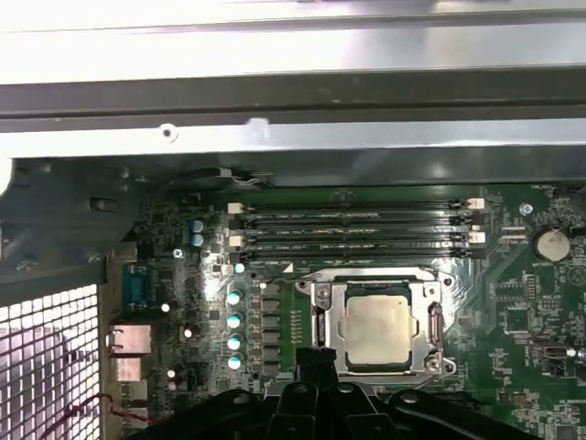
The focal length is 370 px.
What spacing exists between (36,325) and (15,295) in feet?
0.07

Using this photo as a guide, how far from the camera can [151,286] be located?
9.45 inches

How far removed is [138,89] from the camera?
9.0 centimetres

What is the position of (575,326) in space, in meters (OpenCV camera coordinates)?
(0.185, 0.067, 0.233)

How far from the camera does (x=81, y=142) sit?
9.2 cm

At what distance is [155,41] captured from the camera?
0.27m

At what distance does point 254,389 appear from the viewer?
0.24m

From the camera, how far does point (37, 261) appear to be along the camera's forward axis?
137 mm

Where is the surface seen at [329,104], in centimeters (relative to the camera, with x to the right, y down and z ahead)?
(0.9, -2.9, 8.9)

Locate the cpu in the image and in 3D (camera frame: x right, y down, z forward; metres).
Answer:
[374, 322], at (0.053, 0.062, 0.228)

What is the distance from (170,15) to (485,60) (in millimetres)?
234

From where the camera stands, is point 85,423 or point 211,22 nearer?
point 85,423

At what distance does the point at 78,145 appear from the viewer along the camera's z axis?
0.303 ft

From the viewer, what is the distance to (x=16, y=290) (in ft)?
0.48

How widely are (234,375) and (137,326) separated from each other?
71mm

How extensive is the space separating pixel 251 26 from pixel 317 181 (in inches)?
5.42

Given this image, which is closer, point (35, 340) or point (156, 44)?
point (35, 340)

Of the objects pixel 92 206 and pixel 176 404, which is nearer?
pixel 92 206
